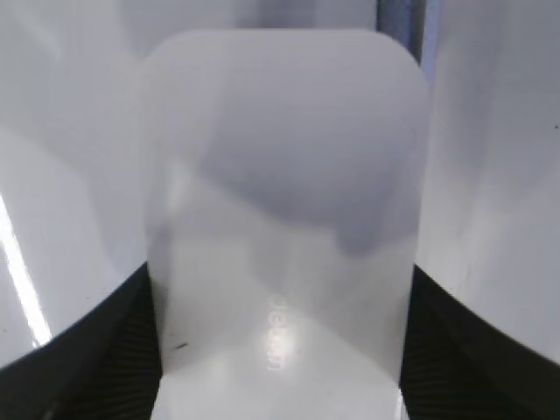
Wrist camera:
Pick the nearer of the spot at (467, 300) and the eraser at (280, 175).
The eraser at (280, 175).
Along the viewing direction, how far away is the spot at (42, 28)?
142 mm.
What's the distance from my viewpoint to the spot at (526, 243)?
193 mm.
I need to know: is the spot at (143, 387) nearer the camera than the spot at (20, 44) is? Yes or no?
Yes.
